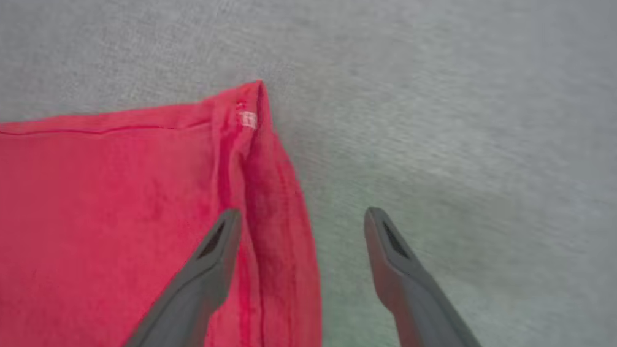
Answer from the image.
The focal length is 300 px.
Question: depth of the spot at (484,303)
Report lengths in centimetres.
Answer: 16.7 centimetres

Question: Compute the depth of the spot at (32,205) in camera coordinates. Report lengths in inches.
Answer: 6.2 inches

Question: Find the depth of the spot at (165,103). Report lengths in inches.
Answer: 6.6 inches

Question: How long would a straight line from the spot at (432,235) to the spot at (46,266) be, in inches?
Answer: 8.3 inches

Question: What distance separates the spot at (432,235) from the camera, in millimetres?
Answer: 169 millimetres

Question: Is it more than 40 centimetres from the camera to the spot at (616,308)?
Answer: no

